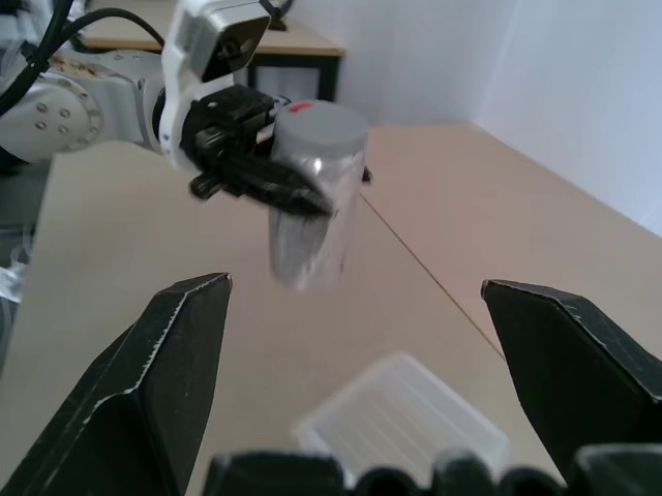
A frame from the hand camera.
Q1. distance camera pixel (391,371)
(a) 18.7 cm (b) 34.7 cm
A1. b

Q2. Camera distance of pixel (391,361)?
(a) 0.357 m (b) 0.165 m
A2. a

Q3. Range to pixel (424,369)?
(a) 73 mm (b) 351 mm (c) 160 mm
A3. b

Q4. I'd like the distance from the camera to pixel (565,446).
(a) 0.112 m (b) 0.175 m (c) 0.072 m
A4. c

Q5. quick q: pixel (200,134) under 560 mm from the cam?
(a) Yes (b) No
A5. a

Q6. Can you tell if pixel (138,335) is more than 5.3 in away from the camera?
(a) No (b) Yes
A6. a

